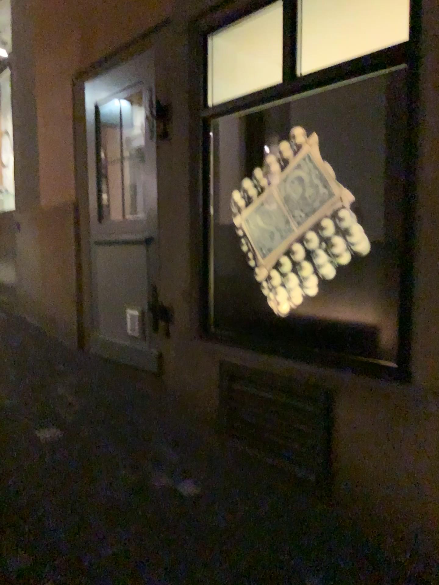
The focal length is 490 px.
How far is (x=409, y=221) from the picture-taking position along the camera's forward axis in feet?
5.71

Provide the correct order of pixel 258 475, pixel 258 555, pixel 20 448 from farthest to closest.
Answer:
1. pixel 20 448
2. pixel 258 475
3. pixel 258 555

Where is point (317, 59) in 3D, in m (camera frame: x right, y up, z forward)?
(0.55, 1.25, 2.68)

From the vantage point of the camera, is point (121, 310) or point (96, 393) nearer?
point (96, 393)

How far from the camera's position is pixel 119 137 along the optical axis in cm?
325

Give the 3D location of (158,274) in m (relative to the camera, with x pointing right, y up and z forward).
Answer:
(-0.37, 0.07, 2.93)

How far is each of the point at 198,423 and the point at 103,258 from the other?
1439mm

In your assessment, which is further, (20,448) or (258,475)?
(20,448)

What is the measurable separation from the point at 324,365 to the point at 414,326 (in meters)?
0.46

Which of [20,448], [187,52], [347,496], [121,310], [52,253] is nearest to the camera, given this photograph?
[347,496]

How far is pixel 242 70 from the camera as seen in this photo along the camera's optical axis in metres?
2.62

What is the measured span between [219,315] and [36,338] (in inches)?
81.1

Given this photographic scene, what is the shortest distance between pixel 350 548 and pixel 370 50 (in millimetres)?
2358

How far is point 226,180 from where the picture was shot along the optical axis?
2.52 metres

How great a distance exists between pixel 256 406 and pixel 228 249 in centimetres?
86

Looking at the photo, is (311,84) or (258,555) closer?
(258,555)

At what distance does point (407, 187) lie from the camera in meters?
1.74

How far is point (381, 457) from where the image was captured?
1778 millimetres

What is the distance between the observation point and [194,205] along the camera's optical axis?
103 inches

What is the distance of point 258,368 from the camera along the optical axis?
7.38 feet

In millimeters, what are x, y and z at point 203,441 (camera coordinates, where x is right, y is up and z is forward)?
(-78, -801, 2518)

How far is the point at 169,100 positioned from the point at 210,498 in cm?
208

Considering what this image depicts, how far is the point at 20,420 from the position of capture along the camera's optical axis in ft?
8.73
